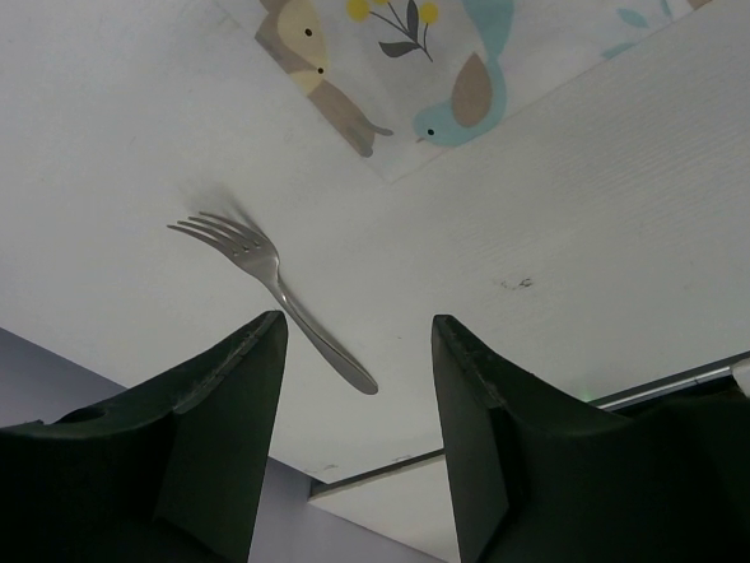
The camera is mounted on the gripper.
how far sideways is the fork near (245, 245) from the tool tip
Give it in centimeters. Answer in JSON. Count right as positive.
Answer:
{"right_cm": -6.3}
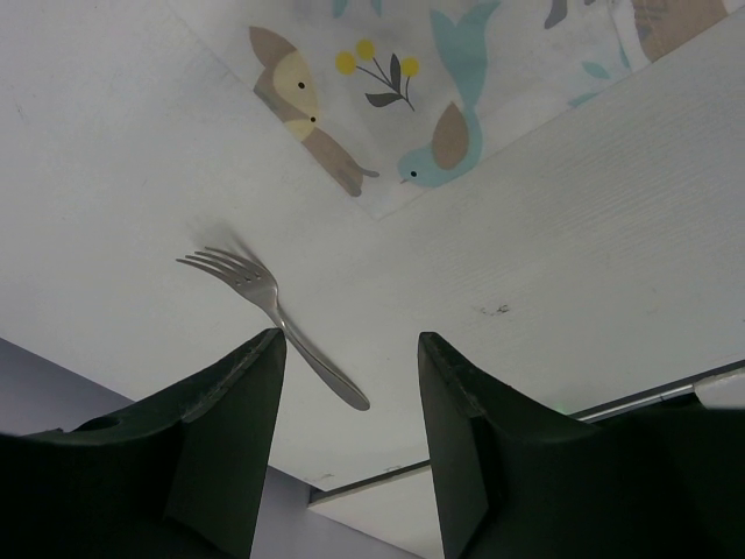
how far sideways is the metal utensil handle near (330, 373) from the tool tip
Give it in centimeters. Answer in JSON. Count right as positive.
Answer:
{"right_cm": -2.1}
